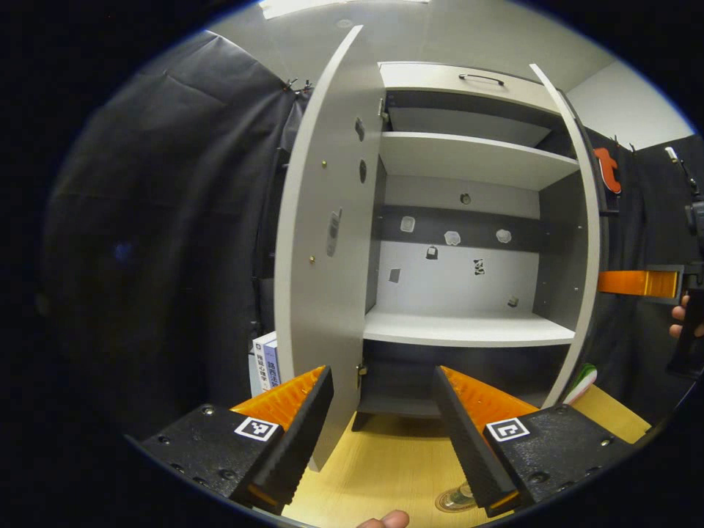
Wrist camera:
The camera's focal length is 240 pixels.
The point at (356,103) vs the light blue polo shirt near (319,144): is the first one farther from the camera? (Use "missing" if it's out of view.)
missing
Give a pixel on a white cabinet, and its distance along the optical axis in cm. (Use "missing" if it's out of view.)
(474,220), 62.2cm
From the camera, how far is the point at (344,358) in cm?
31.4cm
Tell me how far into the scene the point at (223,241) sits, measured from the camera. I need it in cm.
65.3cm
